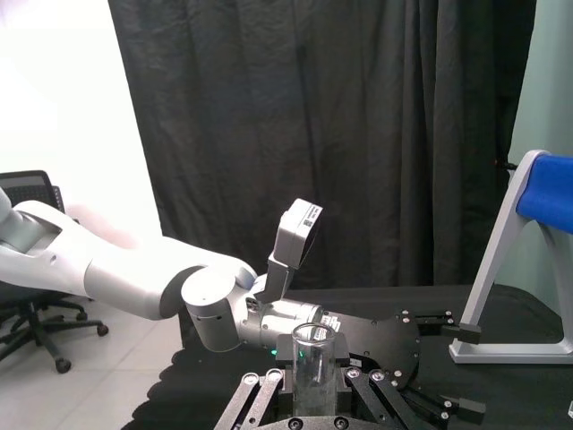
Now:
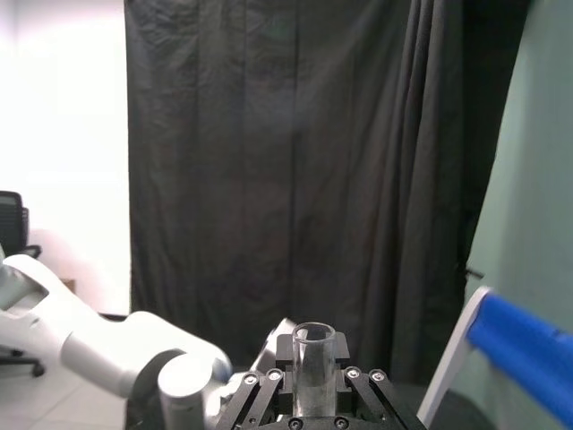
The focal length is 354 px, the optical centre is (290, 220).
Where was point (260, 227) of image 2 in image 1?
[280, 157]
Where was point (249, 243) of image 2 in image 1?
[271, 176]
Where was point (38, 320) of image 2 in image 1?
[56, 256]
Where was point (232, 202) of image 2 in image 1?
[246, 136]
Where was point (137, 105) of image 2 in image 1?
[131, 52]
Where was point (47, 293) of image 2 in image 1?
[60, 231]
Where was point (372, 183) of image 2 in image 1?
[392, 85]
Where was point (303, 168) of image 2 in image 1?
[314, 86]
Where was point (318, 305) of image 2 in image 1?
[351, 227]
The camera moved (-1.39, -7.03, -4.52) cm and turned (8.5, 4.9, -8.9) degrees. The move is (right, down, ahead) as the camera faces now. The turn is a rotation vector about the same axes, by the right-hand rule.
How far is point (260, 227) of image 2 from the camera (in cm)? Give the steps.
In image 1: (280, 157)
Lens distortion: small
Without the rotation = (280, 157) rotated by (-8.5, -4.9, 8.9) degrees = (256, 207)
Parallax in y = 207 - 227 = -20 px
Pixels from centre = 207 - 220 = -13 px
Depth = (focal length × move down - pixels from centre × move ahead) / parallax = (354 × (-7.03) - (-13) × (-4.52)) / (-20) = (-2488.62 - 58.76) / (-20) = -2547.38 / (-20) = 127.4 cm
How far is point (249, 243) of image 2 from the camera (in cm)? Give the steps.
In image 1: (271, 176)
Lens distortion: small
Without the rotation = (271, 176) rotated by (-8.5, -4.9, 8.9) degrees = (244, 224)
Parallax in y = 224 - 243 = -19 px
Pixels from centre = 224 - 220 = 4 px
Depth = (focal length × move down - pixels from centre × move ahead) / parallax = (354 × (-7.03) - 4 × (-4.52)) / (-19) = (-2488.62 - (-18.08)) / (-19) = -2470.54 / (-19) = 130.0 cm
